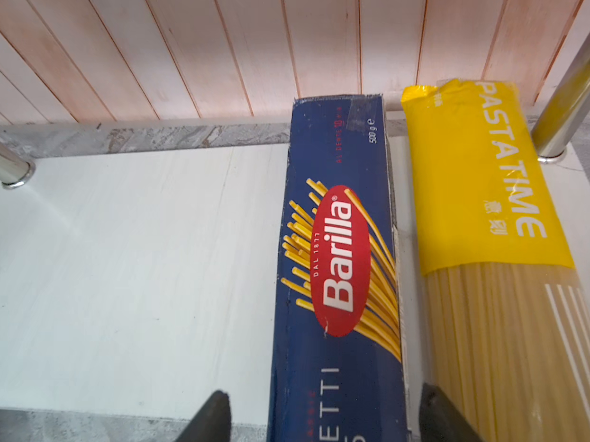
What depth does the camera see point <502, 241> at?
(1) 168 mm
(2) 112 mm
(1) 168 mm
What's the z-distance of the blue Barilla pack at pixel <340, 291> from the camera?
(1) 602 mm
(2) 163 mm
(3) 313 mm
(2) 163 mm
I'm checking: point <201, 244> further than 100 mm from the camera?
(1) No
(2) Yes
(2) Yes
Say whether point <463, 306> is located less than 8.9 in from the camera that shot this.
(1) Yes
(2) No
(1) Yes
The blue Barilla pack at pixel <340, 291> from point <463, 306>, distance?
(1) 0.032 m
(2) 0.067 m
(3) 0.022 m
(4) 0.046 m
(2) 0.067 m
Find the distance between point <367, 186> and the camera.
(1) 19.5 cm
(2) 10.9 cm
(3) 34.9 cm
(1) 19.5 cm
